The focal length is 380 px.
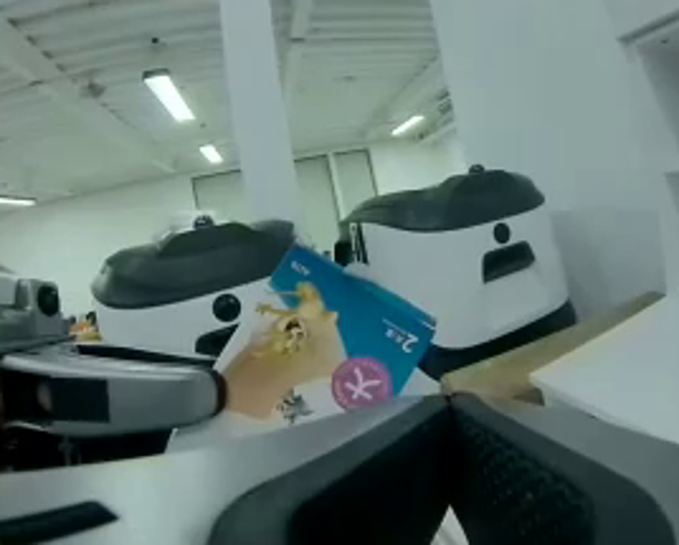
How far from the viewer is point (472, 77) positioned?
1397 mm

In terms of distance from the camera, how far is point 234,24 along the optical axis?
1445mm

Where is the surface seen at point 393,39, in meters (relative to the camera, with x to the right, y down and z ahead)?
(0.394, -2.063, 3.011)

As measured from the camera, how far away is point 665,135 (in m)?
0.485

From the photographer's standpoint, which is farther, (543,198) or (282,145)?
(282,145)

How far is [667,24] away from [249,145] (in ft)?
4.750

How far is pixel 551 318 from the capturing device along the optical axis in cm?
92.3

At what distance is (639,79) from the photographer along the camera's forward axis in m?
0.473

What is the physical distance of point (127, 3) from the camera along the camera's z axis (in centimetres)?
207.6

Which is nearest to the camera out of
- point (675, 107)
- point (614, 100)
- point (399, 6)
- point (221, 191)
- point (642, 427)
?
point (642, 427)

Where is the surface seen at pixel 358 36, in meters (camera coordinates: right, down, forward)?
(0.072, -1.977, 2.904)

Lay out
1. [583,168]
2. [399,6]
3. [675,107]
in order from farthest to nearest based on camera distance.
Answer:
[399,6]
[583,168]
[675,107]

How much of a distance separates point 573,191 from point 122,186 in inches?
212.60

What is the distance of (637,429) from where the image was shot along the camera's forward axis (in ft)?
1.029

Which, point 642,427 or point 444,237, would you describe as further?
point 444,237

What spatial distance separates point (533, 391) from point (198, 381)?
592 millimetres

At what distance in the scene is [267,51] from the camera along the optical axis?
1483 mm

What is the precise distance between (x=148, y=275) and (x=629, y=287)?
120.1 cm

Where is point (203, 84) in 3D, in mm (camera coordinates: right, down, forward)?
(-1380, -1732, 3491)

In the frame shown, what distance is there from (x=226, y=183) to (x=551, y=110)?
4842 mm

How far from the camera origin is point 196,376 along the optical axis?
7.28 inches

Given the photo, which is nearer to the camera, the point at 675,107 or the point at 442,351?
the point at 675,107

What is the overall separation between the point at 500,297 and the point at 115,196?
17.609 feet
